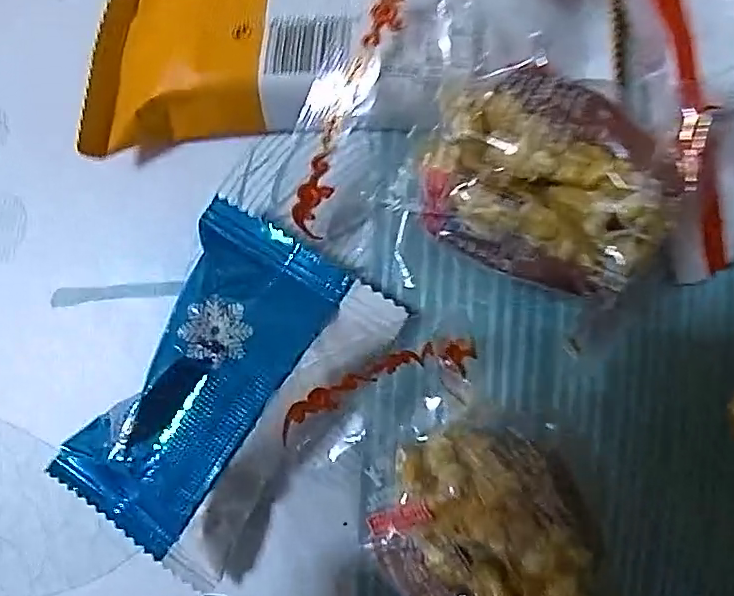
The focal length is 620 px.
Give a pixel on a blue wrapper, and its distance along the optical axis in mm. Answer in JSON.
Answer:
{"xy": [203, 377], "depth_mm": 128}

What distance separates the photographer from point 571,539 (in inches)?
4.57

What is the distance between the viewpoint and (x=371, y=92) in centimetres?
13.3

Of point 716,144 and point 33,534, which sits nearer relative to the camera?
point 716,144

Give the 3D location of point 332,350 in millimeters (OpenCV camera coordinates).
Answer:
(-8, 12, 139)

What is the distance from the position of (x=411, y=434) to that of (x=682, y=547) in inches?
3.12

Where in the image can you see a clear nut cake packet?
(482, 532)

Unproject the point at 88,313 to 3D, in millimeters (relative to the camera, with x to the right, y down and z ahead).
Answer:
(-73, 1, 152)

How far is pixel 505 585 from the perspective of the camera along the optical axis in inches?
4.47

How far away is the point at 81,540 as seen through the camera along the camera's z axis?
0.145 m

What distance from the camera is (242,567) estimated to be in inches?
5.62

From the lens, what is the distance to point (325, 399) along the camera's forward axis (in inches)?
5.40

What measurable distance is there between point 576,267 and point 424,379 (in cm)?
4.7

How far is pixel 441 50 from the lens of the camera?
0.435 feet

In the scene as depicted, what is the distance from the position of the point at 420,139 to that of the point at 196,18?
0.066 m

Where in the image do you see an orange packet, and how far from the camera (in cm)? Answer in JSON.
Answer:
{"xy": [176, 66], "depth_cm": 13.9}

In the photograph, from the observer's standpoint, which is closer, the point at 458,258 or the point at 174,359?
the point at 174,359

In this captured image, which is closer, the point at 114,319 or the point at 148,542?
the point at 148,542

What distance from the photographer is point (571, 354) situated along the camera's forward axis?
14.5cm

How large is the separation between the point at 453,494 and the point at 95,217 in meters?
0.116
